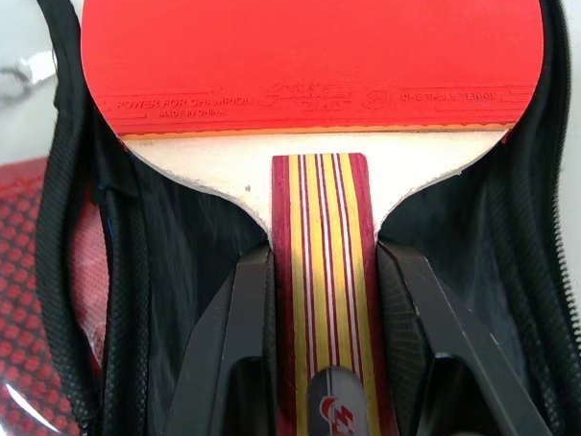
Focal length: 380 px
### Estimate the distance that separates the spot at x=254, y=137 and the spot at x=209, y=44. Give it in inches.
I get 1.2 inches.

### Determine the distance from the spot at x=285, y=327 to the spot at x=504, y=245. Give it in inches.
~2.9 inches

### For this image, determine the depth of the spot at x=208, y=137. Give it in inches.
I'd estimate 4.0 inches.

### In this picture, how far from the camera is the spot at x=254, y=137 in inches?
Roughly 4.0 inches from the viewpoint.

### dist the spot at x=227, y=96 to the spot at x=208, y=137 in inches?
Around 0.5 inches.

